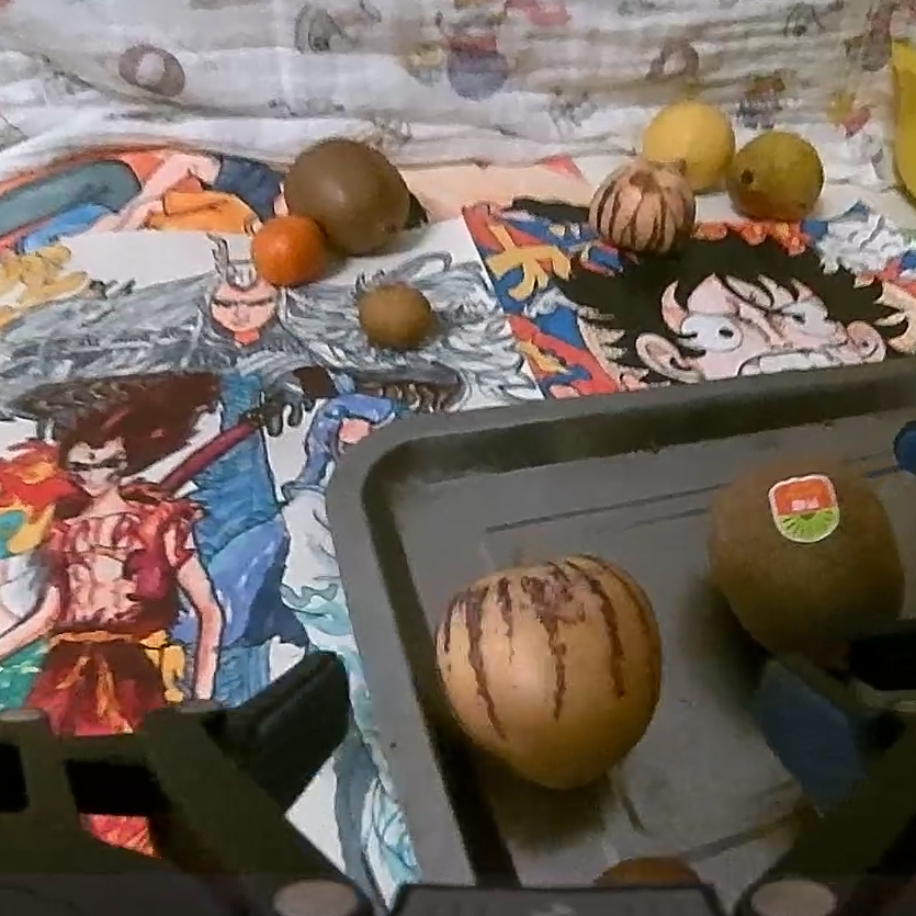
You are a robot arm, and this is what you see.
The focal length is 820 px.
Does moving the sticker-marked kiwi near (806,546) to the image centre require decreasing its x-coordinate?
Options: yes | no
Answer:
yes
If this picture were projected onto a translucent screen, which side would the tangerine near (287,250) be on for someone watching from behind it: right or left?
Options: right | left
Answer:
right
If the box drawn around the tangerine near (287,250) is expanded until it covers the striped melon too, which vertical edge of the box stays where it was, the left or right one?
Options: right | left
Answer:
left
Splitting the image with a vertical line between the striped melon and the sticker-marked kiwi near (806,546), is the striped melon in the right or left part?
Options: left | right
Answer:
left
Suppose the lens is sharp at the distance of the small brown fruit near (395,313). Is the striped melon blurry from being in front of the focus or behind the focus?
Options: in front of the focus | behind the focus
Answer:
in front of the focus
